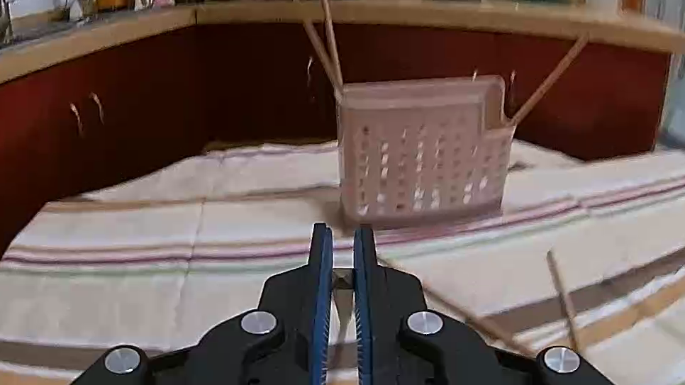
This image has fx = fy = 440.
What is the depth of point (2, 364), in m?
0.245
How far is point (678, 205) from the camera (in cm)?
45.4
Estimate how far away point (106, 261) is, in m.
0.399
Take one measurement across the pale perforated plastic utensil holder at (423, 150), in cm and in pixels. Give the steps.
Physical size ≈ 14.9 cm
Edges: (422, 81), (431, 221)
Size in pixels = √((431 - 422)² + (221 - 81)²) = 140 px
